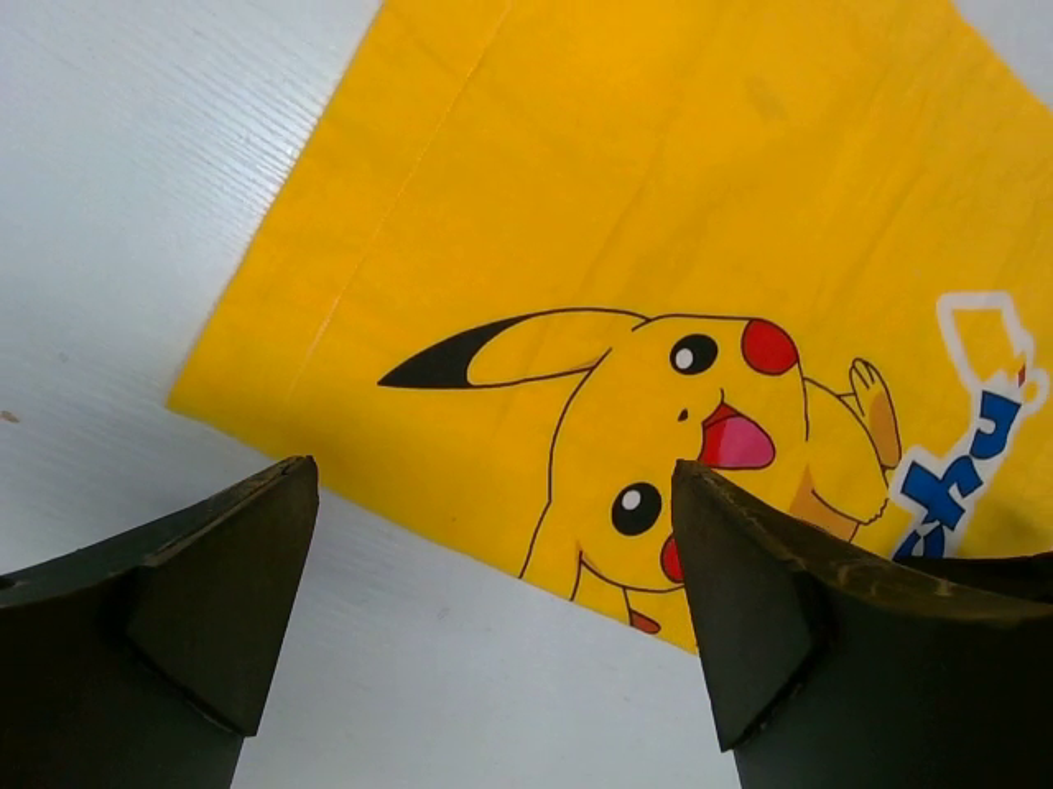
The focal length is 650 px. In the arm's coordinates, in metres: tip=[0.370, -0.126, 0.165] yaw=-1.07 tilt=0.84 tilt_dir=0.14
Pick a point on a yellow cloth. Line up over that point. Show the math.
Yellow cloth: at (762, 217)
Where the gripper would land: (379, 403)
Error right in the picture ≈ 0.200 m
Error up in the picture ≈ 0.092 m
Picture right, in the arm's axes = (cos(yaw), sin(yaw)) = (cos(-1.07), sin(-1.07)) = (0.480, -0.877)
Picture up, in the arm's axes = (-sin(yaw), cos(yaw)) = (0.877, 0.480)
Move = error right × picture right + error up × picture up = 0.200 × (0.480, -0.877) + 0.092 × (0.877, 0.480) = (0.177, -0.131) m
Goal = tip + move = (0.370, -0.126) + (0.177, -0.131) = (0.547, -0.257) m
Length of the move = √(0.177² + (-0.131)²) = 0.220 m
Lined up before the move (within 0.02 m)? 0.220 ≥ 0.02, so no
